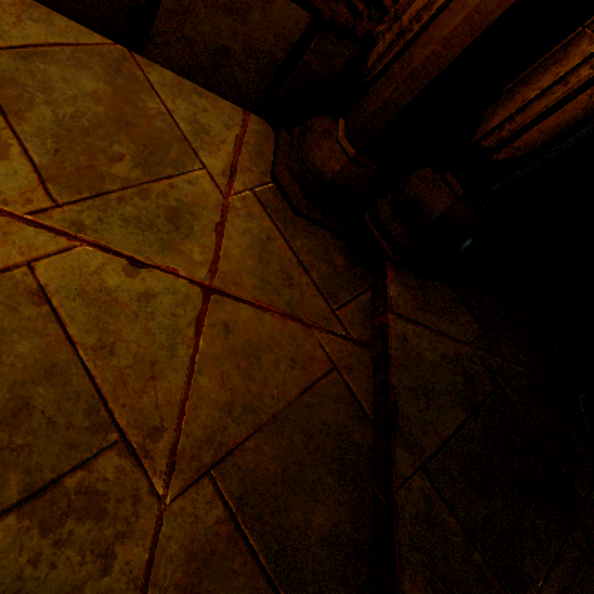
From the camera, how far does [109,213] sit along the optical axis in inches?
59.7

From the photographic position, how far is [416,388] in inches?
72.5

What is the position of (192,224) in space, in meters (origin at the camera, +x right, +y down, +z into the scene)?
(-0.38, -0.27, 1.68)

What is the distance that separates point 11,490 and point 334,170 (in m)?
1.48

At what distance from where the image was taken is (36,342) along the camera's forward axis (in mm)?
1264

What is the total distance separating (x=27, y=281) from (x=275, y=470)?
3.03ft

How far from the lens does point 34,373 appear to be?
1238mm

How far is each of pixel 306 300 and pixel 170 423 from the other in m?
0.70

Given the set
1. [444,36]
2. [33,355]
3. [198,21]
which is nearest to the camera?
[33,355]

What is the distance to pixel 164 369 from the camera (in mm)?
1438

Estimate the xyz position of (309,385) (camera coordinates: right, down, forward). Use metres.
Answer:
(0.04, 0.30, 1.71)

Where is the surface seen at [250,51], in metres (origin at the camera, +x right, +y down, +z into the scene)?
(-0.19, -1.00, 1.80)

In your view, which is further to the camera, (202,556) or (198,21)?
(198,21)

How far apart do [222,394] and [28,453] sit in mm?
549

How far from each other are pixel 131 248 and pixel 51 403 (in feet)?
1.72

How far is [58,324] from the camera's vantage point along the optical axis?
1.31 metres

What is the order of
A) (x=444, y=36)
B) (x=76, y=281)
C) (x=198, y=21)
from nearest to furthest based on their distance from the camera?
(x=76, y=281) → (x=444, y=36) → (x=198, y=21)

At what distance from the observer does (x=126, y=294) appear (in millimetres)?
1453

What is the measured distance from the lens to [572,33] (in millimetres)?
1420

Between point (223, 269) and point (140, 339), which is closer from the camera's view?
point (140, 339)

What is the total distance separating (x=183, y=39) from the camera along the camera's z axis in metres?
1.77

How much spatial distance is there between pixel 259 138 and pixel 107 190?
2.53ft

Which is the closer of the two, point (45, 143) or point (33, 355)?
point (33, 355)
